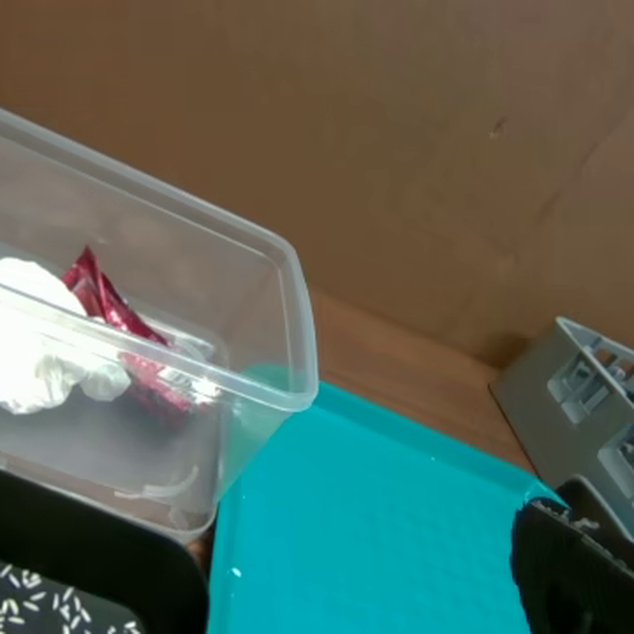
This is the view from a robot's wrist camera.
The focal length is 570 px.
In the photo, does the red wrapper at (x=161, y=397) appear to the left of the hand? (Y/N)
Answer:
Y
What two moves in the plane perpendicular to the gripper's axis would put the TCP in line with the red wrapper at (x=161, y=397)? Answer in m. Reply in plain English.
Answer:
Move 0.035 meters to the left and 0.068 meters down.
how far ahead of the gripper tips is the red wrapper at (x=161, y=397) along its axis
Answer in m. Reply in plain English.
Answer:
0.138 meters along the approach axis.
